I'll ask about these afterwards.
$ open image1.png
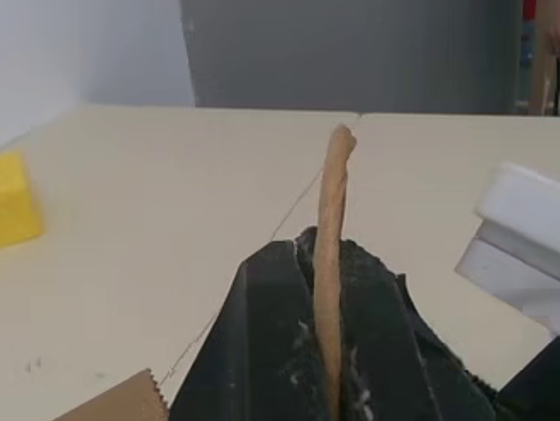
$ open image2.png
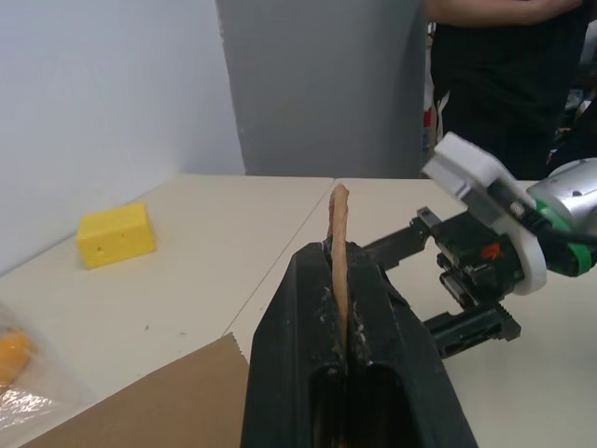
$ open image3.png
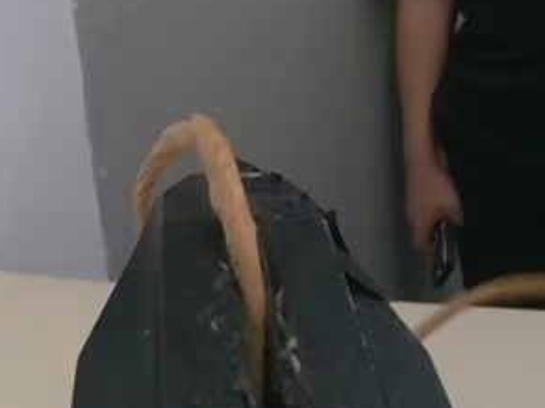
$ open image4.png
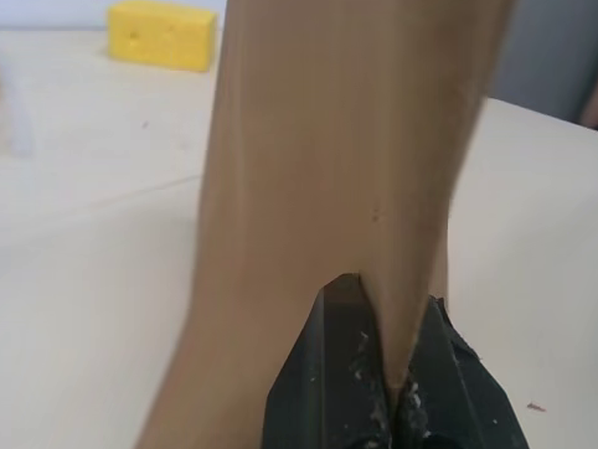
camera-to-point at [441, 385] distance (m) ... 0.060
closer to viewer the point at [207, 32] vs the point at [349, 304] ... point at [349, 304]
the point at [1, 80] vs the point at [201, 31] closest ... point at [1, 80]
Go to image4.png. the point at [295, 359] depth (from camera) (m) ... 0.067
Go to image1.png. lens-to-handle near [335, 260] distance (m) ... 0.076
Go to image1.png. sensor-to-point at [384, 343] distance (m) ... 0.066
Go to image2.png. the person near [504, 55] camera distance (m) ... 0.868
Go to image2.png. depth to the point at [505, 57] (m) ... 0.869
